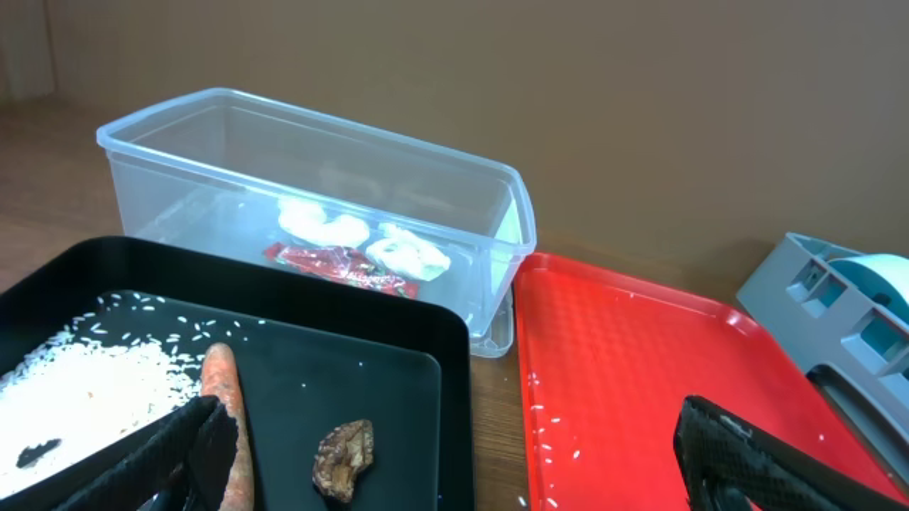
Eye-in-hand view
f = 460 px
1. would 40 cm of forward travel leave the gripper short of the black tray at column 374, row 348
No.
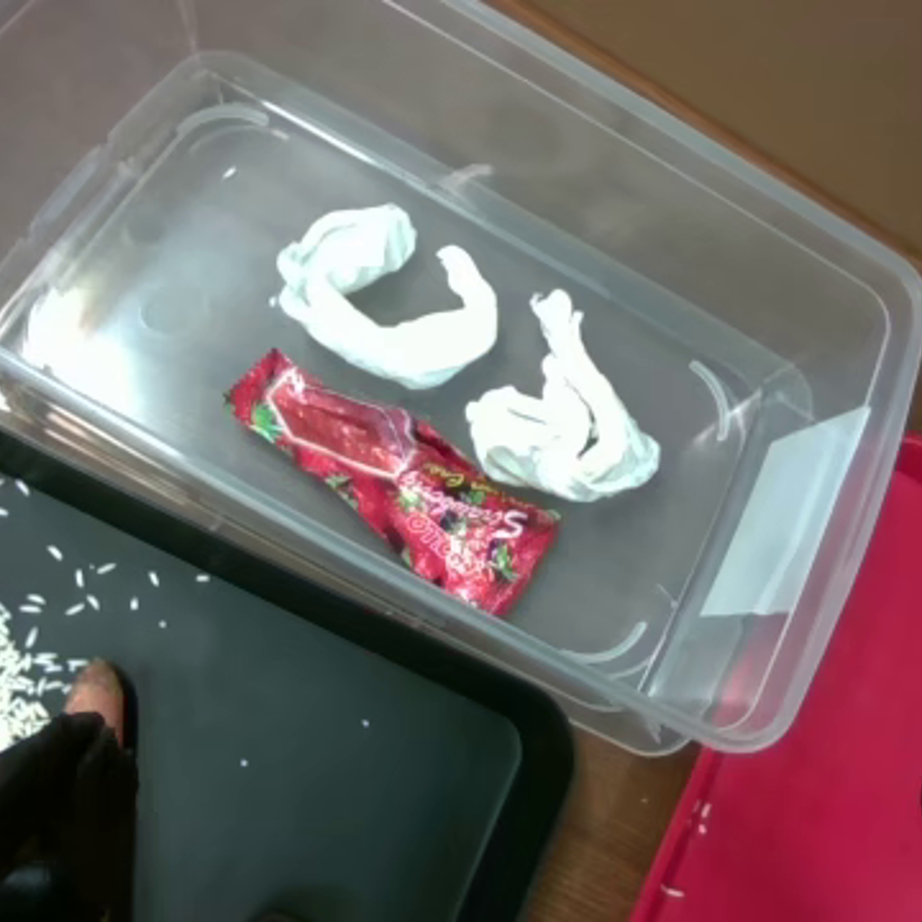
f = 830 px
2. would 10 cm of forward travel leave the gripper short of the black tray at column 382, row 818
Yes.
